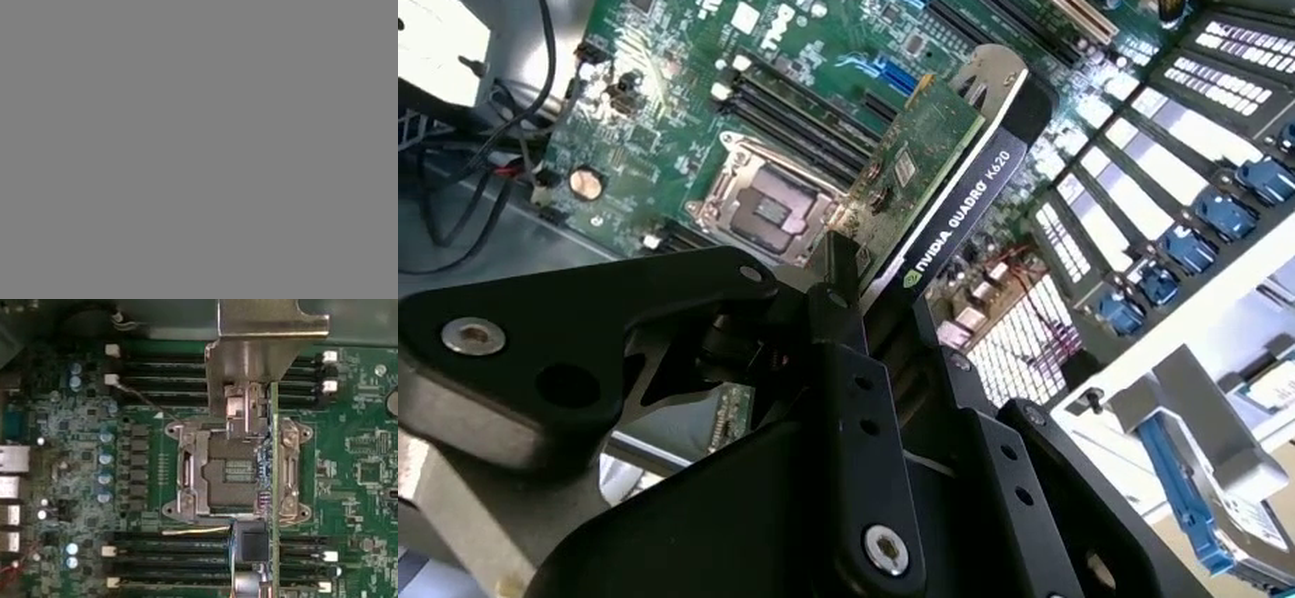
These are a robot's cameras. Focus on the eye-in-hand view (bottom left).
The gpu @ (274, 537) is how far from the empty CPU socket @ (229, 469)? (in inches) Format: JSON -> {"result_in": 8.6}
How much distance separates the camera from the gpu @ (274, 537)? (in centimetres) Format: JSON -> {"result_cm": 15.5}
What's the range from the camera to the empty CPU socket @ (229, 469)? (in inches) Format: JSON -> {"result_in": 14.7}
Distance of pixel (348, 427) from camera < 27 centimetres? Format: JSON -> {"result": false}
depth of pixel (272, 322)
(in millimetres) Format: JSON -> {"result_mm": 146}
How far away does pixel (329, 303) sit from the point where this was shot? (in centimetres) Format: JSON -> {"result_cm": 33.1}
